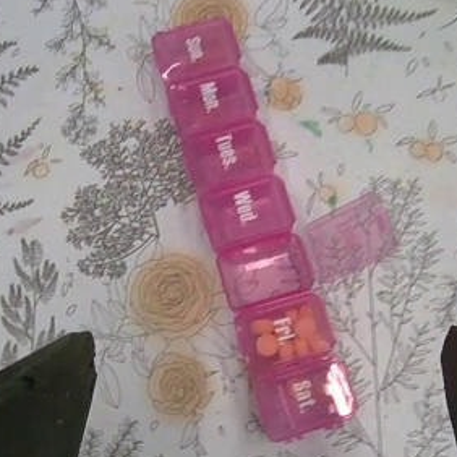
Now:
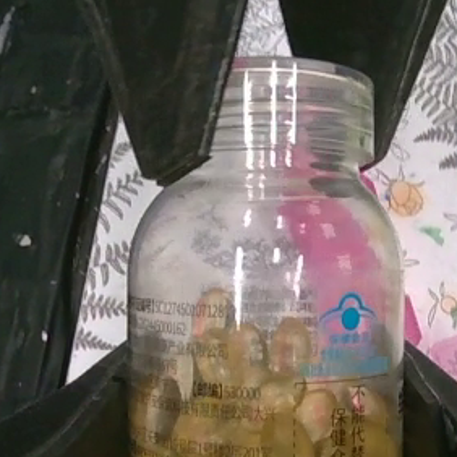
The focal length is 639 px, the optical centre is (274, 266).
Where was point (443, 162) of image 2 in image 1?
[321, 59]
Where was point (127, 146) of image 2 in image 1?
[1, 47]
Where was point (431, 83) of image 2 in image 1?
out of view
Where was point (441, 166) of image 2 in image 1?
[319, 62]
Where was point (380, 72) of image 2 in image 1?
moved
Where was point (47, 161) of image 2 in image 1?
out of view
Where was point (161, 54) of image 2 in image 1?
moved
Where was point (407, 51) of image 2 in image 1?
moved
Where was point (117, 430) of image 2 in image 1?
on the gripper
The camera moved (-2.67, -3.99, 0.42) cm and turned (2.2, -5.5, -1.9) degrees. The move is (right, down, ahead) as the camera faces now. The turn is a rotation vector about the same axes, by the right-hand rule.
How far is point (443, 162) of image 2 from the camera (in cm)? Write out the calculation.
Match in image 1: (321, 59)
Lens distortion: small
Without the rotation = (321, 59) rotated by (-2.2, 5.5, 1.9) degrees = (389, 86)
Parallax in y = 86 - 162 = -76 px
Pixels from centre = 86 - 266 = -180 px
Depth = (focal length * move down - pixels from centre * move ahead) / parallax = (639 * (-3.99) - (-180) * 0.42) / (-76) = (-2549.61 - (-75.6)) / (-76) = -2474.01 / (-76) = 32.6 cm
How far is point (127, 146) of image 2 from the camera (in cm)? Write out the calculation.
Match in image 1: (1, 47)
Lens distortion: small
Without the rotation = (1, 47) rotated by (-2.2, 5.5, 1.9) degrees = (80, 74)
Parallax in y = 74 - 146 = -72 px
Pixels from centre = 74 - 266 = -192 px
Depth = (focal length * move down - pixels from centre * move ahead) / parallax = (639 * (-3.99) - (-192) * 0.42) / (-72) = (-2549.61 - (-80.64)) / (-72) = -2468.97 / (-72) = 34.3 cm
